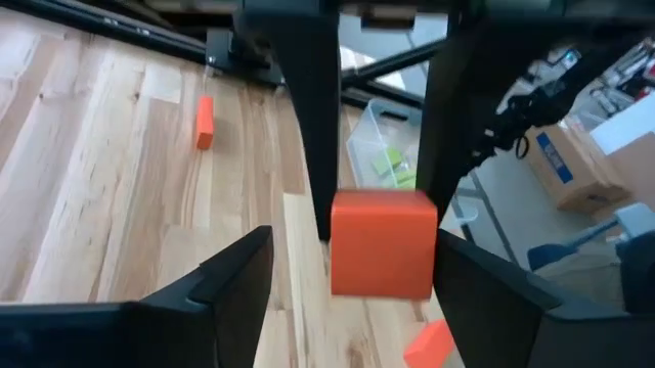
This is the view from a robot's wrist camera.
Tell me how to nudge the arm so it's aiming right at the cube at (384, 240).
=> Right 6mm / up 7mm.
